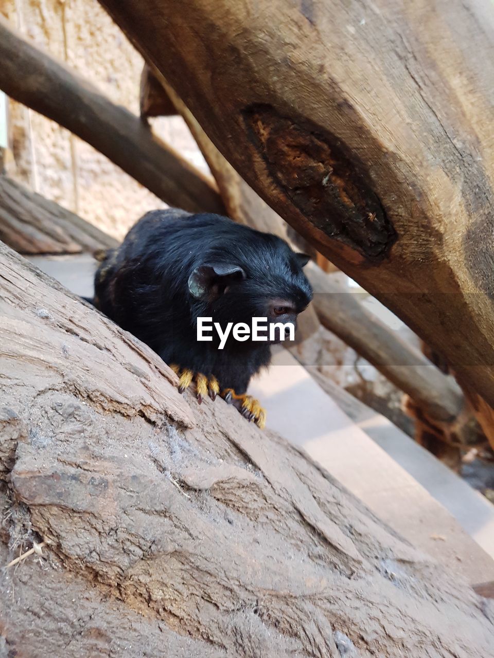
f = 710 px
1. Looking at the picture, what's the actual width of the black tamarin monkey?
The black tamarin monkey has a width of 95 millimeters.
